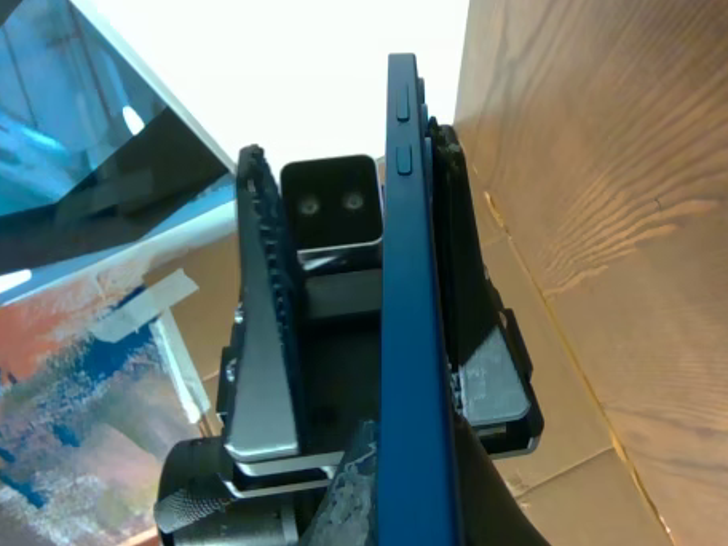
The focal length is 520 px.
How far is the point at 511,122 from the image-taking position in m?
0.634

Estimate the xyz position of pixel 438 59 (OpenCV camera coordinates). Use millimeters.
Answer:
(102, -290, 698)

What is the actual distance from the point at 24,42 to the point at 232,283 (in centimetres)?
45.8

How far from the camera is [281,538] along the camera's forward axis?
0.686 ft

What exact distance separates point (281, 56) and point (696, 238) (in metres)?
0.462

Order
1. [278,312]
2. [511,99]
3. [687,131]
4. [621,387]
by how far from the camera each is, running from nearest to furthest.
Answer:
[278,312] → [687,131] → [511,99] → [621,387]

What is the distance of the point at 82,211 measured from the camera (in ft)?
2.767

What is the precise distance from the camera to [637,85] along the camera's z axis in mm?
367

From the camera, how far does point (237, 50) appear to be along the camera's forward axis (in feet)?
1.840

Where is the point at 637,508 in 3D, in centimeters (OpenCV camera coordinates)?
(42.2, 36.3, 76.6)

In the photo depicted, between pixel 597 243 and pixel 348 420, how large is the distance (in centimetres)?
48.2

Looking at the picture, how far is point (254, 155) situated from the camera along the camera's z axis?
12.9cm

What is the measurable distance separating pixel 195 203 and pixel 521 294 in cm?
58.3

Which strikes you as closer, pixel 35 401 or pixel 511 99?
pixel 511 99

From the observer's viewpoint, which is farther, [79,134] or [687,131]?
[79,134]

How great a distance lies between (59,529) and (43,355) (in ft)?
0.925

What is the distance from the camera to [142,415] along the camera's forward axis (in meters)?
0.879

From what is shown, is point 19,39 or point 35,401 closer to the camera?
point 19,39

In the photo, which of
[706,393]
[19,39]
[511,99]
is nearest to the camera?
[706,393]

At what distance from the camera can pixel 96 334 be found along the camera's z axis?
911 mm

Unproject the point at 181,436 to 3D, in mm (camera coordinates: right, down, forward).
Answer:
(-298, 268, 868)

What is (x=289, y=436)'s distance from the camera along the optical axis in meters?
0.131

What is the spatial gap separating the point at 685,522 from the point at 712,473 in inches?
7.67
